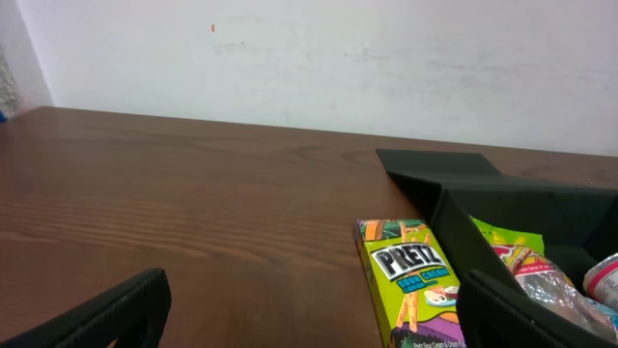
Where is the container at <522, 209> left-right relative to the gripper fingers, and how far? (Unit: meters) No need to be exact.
right by 0.23 meters
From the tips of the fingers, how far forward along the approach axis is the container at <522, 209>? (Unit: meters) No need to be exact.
0.22 meters
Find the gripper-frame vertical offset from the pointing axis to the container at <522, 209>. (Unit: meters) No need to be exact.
down by 0.11 meters
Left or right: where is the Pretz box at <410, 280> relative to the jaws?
right
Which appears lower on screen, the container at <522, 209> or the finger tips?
the finger tips
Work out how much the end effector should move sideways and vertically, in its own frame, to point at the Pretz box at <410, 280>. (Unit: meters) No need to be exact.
right by 0.09 meters, then down by 0.13 meters
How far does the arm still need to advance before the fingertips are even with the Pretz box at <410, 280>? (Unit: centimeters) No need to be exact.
13 centimeters
